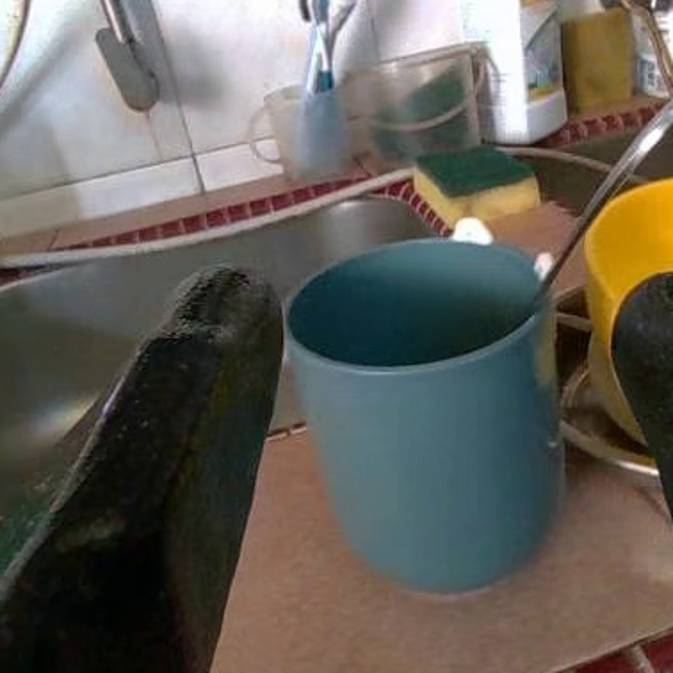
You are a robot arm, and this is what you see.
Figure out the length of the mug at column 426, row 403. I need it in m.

Maybe 0.117 m.

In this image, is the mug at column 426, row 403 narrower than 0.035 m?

Nope.

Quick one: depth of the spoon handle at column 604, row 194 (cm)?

The camera is 19.0 cm from the spoon handle at column 604, row 194.

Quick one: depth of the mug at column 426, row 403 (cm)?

About 18.6 cm from the camera.

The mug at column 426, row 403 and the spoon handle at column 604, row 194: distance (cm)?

approx 7.2 cm

